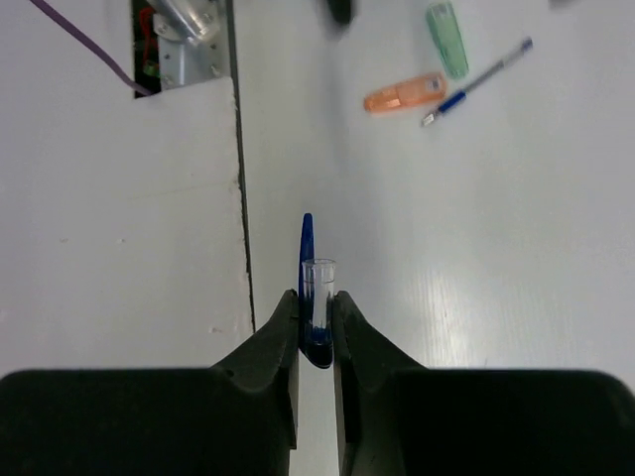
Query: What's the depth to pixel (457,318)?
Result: Close to 15.1 inches.
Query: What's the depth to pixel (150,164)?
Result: Close to 18.1 inches.
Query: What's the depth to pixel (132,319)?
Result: Close to 17.5 inches.
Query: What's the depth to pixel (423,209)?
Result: Close to 15.8 inches.
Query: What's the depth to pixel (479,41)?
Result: Close to 16.0 inches.
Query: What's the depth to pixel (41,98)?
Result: Close to 19.6 inches.
